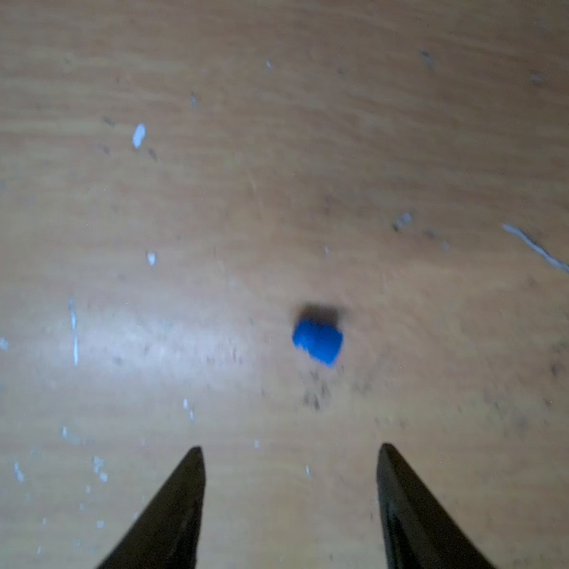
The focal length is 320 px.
Lining the jaws up with the loose stopper at pixel (316, 340) requires a translation of 14 mm right and 4 mm up.
